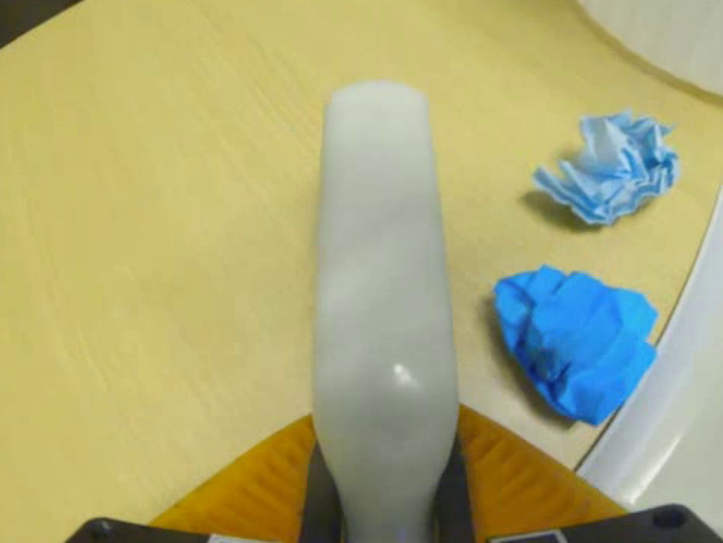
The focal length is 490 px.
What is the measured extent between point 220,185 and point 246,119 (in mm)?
43

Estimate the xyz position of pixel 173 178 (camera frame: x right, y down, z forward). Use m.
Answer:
(-0.087, -0.046, 0.206)

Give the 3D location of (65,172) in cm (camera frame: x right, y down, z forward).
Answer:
(-15.5, -5.1, 21.5)

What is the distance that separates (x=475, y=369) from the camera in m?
0.165

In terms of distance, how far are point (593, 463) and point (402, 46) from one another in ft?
0.777

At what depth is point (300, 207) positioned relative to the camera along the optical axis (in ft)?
0.641

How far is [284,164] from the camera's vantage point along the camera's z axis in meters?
0.204

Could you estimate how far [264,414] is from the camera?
0.537 ft

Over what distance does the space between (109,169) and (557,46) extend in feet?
0.814

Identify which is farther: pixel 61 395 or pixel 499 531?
pixel 61 395

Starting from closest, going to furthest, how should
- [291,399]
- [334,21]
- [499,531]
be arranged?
[499,531] < [291,399] < [334,21]

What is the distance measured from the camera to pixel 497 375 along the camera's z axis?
0.536ft

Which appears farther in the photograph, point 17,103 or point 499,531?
point 17,103

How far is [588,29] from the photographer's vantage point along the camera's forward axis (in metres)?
0.227

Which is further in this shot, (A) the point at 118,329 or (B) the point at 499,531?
(A) the point at 118,329

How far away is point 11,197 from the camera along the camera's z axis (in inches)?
8.36

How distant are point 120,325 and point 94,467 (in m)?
0.069

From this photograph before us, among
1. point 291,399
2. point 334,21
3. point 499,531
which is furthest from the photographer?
point 334,21

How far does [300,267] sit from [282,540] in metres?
0.119

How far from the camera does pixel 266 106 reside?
219 millimetres

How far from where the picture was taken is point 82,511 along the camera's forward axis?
14.9cm

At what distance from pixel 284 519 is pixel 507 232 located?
14.1 centimetres

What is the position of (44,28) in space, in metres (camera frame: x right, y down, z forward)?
(-0.262, -0.206, 0.283)
